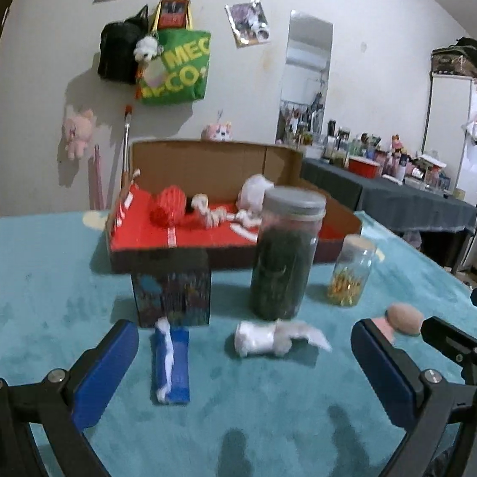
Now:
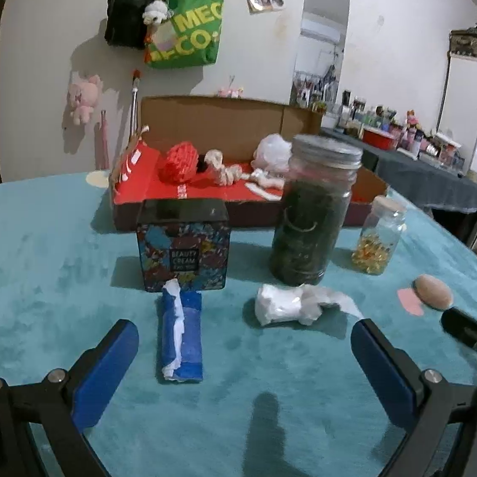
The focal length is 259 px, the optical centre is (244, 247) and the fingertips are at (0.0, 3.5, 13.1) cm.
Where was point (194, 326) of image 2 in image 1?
[182, 358]
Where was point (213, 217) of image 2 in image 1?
[197, 264]
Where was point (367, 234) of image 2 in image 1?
[339, 270]
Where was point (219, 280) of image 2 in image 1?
[204, 318]
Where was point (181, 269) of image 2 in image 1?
[171, 309]
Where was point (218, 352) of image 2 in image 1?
[203, 379]
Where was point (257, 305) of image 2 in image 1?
[236, 340]
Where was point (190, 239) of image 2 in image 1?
[177, 286]
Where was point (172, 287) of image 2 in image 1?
[163, 325]
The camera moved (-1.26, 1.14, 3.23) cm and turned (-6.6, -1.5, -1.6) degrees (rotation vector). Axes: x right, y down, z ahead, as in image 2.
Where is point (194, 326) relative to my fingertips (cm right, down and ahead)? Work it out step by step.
Match in image 1: (182, 358)
Lens distortion: too large to triangulate
Depth ≈ 16.5 cm
Right of the camera ≈ -3.3 cm
Down from the camera ≈ 5.3 cm
Offset = (right, down, depth) - fingertips = (-3.3, 5.3, 16.5) - (0.0, 3.5, 13.1) = (-3.3, 1.8, 3.4) cm
Between the fingers? no
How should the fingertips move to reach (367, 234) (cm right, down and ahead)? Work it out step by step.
Match in image 1: (339, 270)
Lens distortion: too large to triangulate
Depth ≈ 25.0 cm
Right of the camera ≈ 12.9 cm
Down from the camera ≈ -1.4 cm
Offset = (right, down, depth) - fingertips = (12.9, -1.4, 25.0) - (0.0, 3.5, 13.1) = (12.9, -4.9, 11.9) cm
Between the fingers? no
